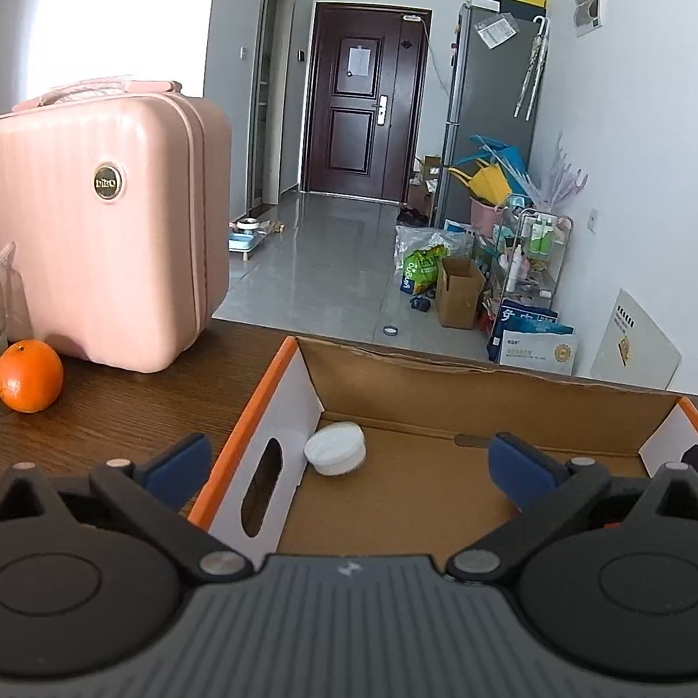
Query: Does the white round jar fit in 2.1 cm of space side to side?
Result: no
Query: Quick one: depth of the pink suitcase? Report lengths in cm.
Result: 28.1 cm
